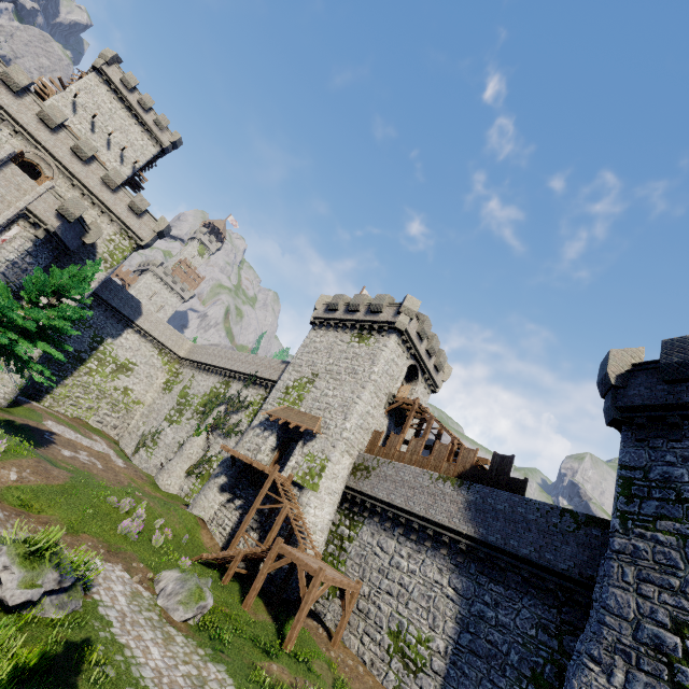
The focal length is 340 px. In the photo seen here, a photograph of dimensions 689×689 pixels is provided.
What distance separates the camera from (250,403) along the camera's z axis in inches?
1423

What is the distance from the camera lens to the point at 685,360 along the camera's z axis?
41.2ft

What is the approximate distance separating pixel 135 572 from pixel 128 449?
107ft

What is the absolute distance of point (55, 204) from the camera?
2872cm

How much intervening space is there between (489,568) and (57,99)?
59.5 meters

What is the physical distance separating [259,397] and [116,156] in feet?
120

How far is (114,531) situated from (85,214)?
3051cm

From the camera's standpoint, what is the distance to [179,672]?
33.1 ft

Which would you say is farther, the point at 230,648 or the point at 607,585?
the point at 230,648

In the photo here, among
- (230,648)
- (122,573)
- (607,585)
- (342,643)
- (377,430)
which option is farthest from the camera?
(377,430)

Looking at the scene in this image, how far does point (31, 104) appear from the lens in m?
29.6

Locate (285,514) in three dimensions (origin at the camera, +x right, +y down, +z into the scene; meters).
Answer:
(-3.56, 10.29, 20.91)

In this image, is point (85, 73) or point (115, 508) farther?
point (85, 73)

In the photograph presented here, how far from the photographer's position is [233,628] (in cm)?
1447

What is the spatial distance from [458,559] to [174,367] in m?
44.5

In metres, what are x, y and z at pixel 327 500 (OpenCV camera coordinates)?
(-1.10, 10.28, 22.77)

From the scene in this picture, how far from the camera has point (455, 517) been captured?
59.2 feet

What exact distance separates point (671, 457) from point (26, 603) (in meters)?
20.3

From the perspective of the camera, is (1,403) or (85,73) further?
(85,73)

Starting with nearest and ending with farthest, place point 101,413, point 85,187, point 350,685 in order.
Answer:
point 350,685
point 85,187
point 101,413

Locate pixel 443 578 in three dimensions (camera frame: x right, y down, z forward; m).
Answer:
(4.89, 11.62, 17.09)

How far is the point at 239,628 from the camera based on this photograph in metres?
14.7

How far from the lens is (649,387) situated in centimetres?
1353
